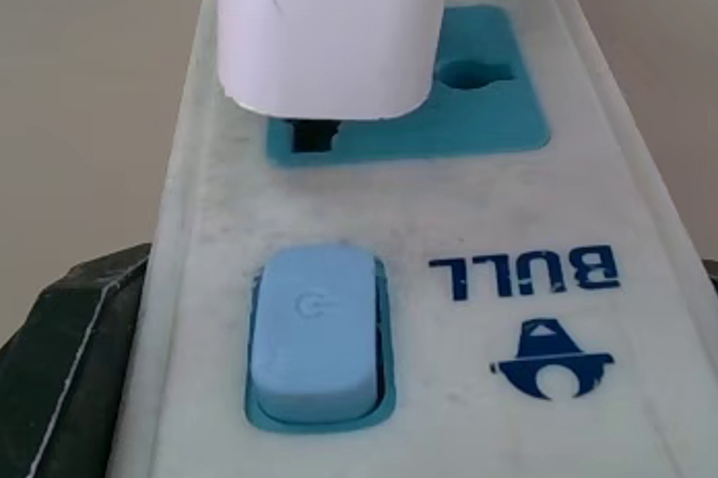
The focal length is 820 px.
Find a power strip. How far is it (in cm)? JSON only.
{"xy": [578, 431], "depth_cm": 6.7}
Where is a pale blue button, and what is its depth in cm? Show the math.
Location: (312, 365)
Edge pixels: (252, 334), (376, 334)
Size in the image = 376 - 252 = 124 px
True size ~ 1.1 cm
Depth = focal length * true size / size in the image = 820 * 1.1 / 124 = 7.3 cm
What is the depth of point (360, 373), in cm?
6.8
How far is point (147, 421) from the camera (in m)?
0.068
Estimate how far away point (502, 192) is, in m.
0.087
